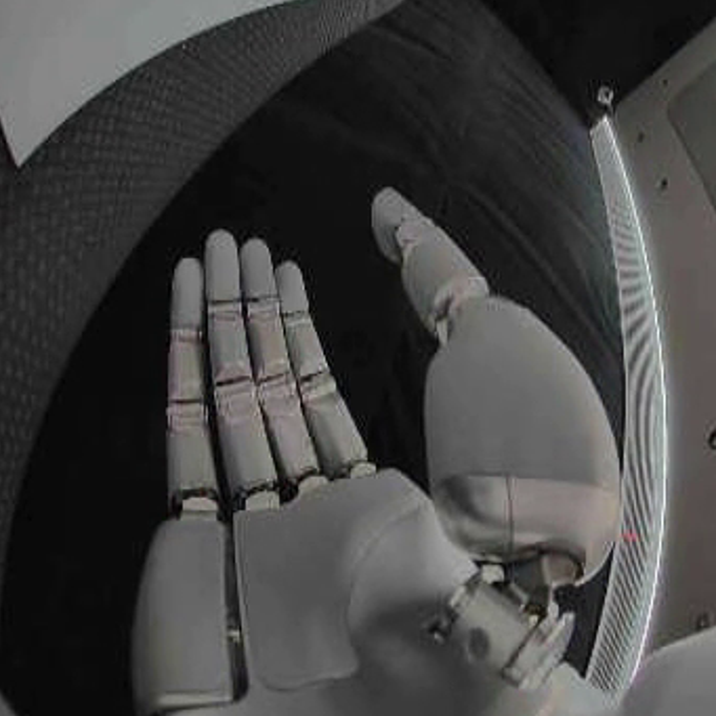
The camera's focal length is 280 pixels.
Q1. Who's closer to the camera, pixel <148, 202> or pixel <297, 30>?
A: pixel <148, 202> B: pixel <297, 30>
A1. A

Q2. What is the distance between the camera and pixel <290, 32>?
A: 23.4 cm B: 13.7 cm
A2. A

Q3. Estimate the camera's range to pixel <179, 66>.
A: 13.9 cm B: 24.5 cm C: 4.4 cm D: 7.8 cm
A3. A

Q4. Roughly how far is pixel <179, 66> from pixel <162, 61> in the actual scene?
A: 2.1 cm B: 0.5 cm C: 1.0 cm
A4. A

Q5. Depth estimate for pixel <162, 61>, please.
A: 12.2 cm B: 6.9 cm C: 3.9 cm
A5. A

